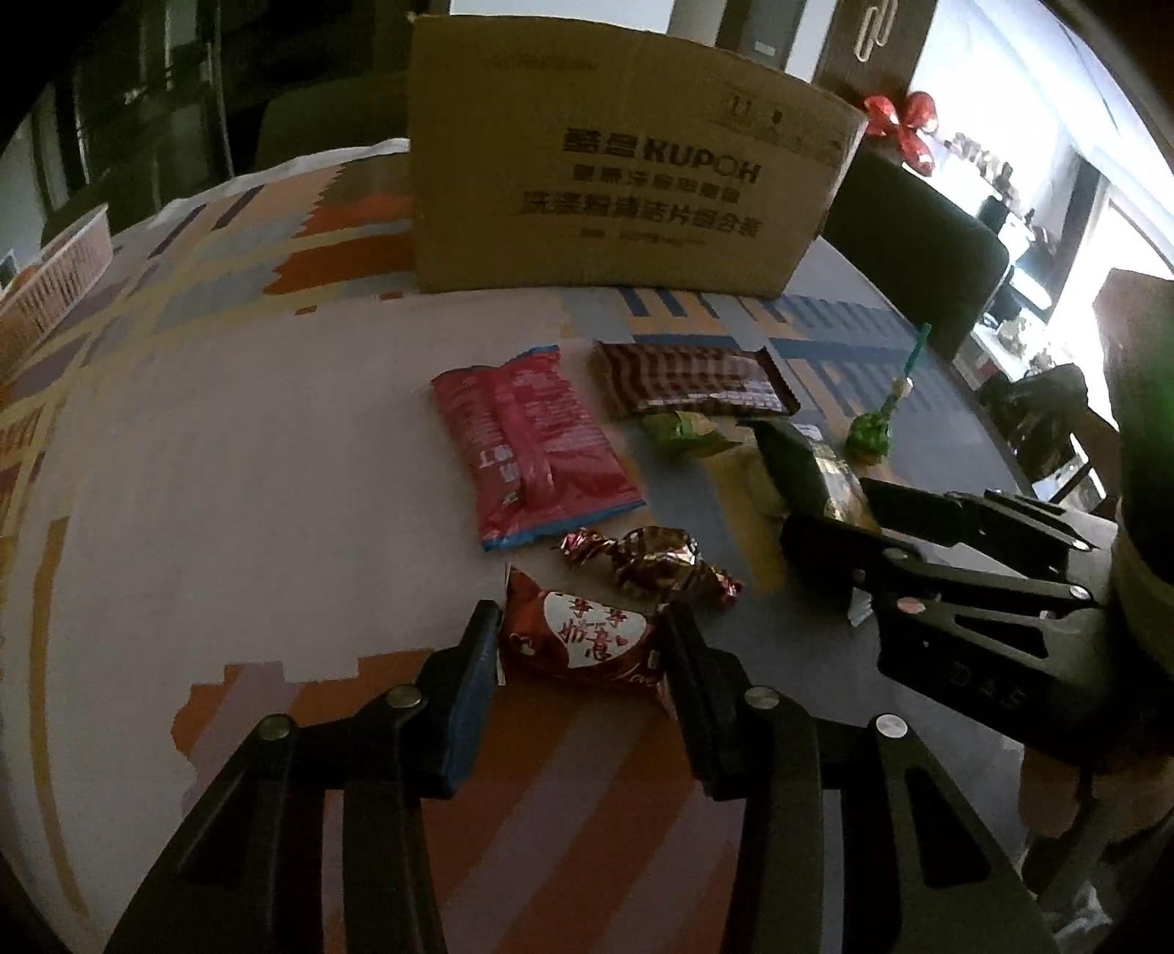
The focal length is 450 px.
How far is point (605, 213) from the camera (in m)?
0.193
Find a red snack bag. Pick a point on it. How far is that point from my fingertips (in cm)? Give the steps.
Where the fingertips would meet: pixel (580, 616), depth ~ 13.1 cm
Red snack bag: pixel (544, 468), depth ~ 14.7 cm
Ahead = object depth - fingertip depth = 14.7 - 13.1 = 1.6 cm
Right of the fingertips ~ -1.2 cm
Down from the fingertips ~ -4.5 cm
Total distance = sqrt(ahead**2 + right**2 + down**2) = sqrt(1.6**2 + (-1.2)**2 + (-4.5)**2) = 4.9 cm
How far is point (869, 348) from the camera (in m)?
0.262
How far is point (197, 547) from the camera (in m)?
0.125
